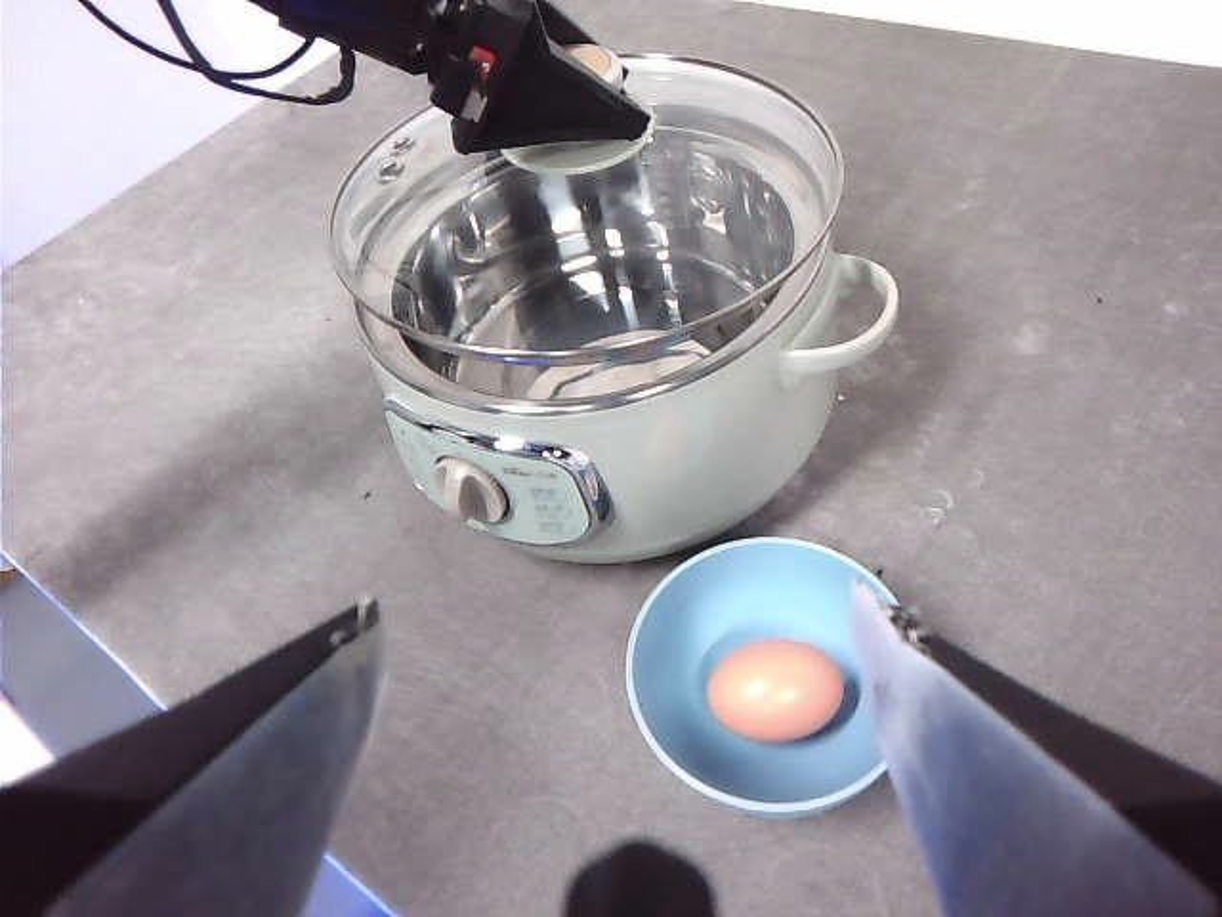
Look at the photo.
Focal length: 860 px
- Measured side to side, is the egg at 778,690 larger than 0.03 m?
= yes
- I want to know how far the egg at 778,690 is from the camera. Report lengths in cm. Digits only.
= 36.6
